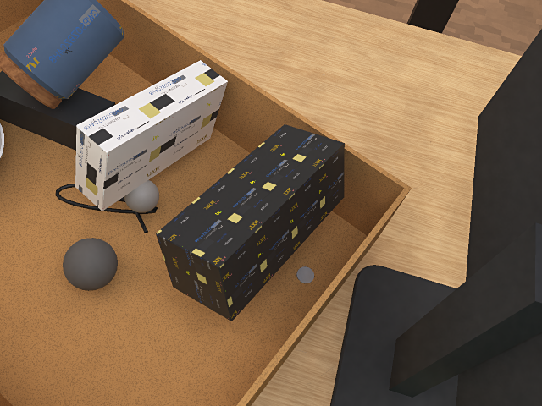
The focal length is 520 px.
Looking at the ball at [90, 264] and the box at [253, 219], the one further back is the ball.
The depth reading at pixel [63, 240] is 585 mm.
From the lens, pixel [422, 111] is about 756 mm away.
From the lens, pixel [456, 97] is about 778 mm away.
